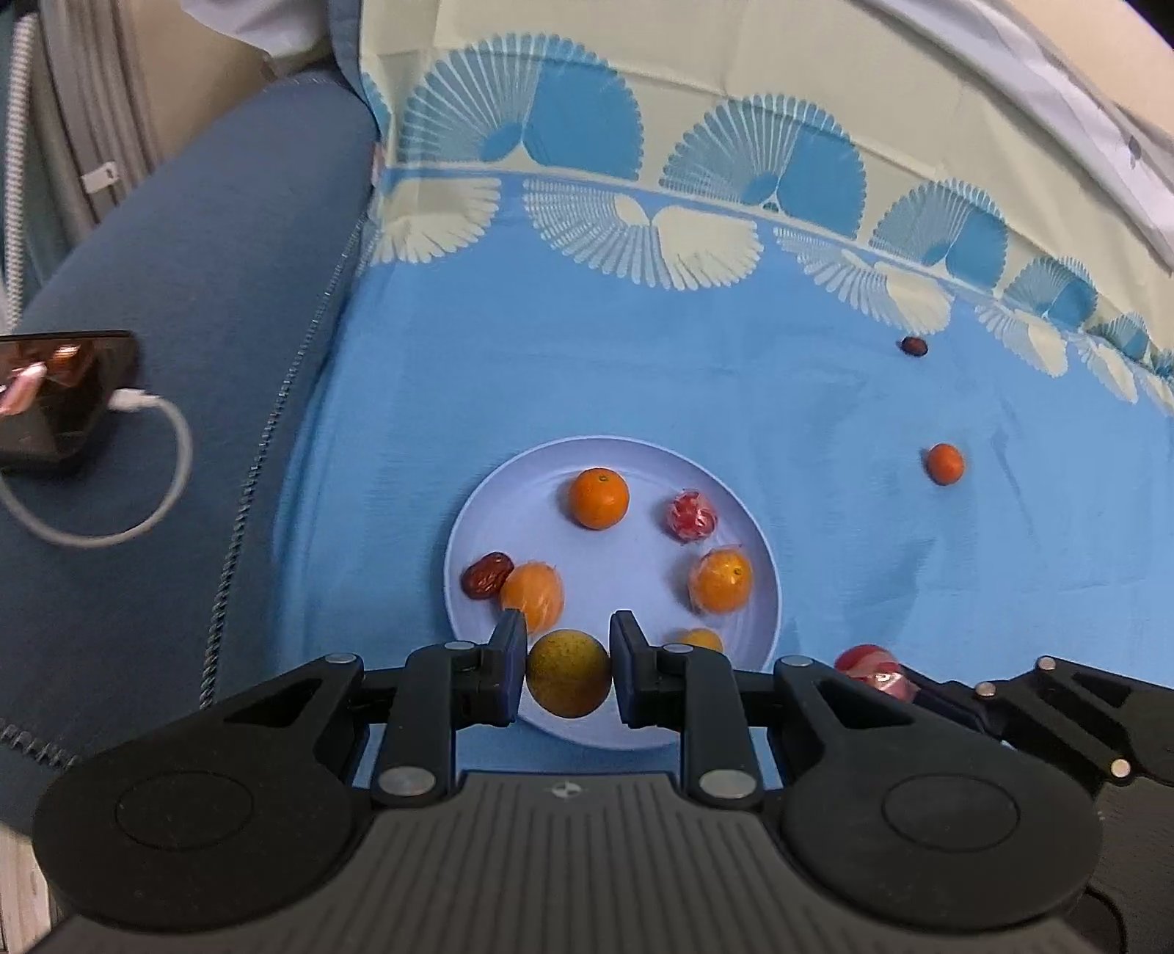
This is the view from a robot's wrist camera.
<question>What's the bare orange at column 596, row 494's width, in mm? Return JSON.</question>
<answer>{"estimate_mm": 38}</answer>
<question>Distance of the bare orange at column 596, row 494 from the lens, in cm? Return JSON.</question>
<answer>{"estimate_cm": 33.2}</answer>
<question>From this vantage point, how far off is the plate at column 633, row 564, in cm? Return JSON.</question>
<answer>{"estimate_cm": 33.4}</answer>
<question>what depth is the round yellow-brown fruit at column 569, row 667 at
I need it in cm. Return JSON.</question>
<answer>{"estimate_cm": 12.8}</answer>
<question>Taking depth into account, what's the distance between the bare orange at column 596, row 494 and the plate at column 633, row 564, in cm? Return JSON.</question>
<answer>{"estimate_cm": 4.9}</answer>
